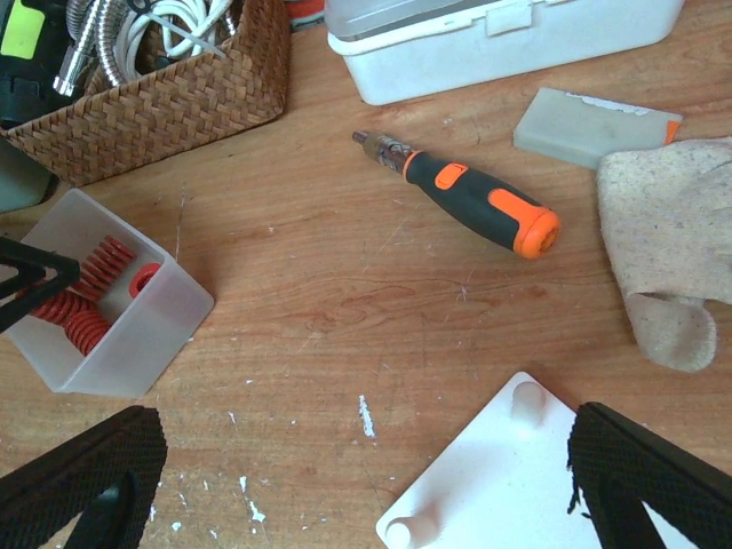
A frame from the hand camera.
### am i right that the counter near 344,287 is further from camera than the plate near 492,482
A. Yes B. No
A

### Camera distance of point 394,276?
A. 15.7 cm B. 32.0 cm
B

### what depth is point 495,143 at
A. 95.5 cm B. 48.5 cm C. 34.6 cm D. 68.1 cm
C

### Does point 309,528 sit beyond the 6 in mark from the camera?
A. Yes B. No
A

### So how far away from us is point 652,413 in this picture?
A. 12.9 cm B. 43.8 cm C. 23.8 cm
C

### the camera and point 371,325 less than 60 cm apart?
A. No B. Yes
B

